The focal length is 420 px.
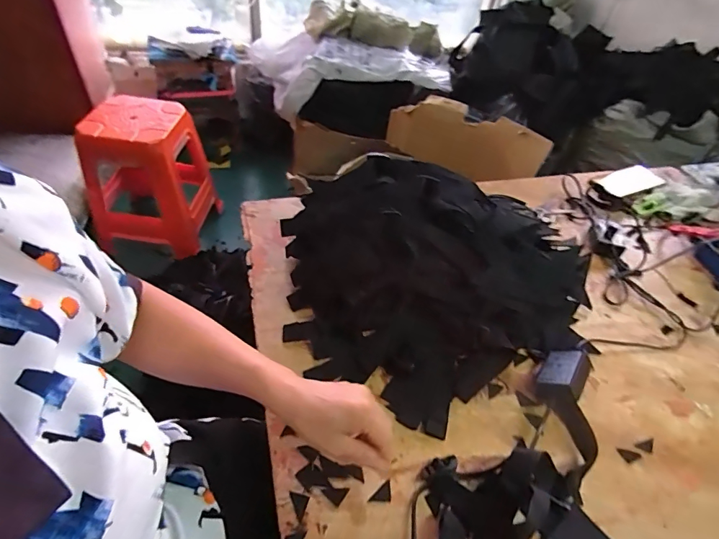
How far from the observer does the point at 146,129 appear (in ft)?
4.144

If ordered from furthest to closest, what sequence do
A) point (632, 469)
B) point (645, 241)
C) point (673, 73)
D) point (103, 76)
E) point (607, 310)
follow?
point (103, 76), point (673, 73), point (645, 241), point (607, 310), point (632, 469)

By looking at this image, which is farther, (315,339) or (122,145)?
(122,145)

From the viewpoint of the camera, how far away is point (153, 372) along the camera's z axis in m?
0.409

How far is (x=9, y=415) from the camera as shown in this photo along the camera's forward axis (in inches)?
7.69

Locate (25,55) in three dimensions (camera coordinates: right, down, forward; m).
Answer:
(-1.012, -0.650, 1.273)

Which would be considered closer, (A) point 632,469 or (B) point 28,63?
(A) point 632,469

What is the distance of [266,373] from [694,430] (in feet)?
1.715

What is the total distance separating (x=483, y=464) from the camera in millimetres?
466

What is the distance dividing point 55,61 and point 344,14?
973 millimetres

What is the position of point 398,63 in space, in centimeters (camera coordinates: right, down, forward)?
(14.5, -77.6, 157.9)

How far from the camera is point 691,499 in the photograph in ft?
1.515

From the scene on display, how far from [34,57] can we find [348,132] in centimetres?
102.5

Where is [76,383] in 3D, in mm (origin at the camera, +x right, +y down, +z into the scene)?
(-159, 64, 236)

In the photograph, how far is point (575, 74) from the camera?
143.9 cm

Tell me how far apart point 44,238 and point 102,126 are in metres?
1.215

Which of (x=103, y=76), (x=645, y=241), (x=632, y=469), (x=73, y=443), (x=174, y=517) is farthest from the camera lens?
(x=103, y=76)

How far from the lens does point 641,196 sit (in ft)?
2.709

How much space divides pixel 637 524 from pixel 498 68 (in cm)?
149.0

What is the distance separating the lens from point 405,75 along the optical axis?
1.601 meters

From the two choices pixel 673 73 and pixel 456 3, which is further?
pixel 456 3

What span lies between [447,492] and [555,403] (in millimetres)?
176

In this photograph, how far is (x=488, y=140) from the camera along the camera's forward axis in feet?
4.202
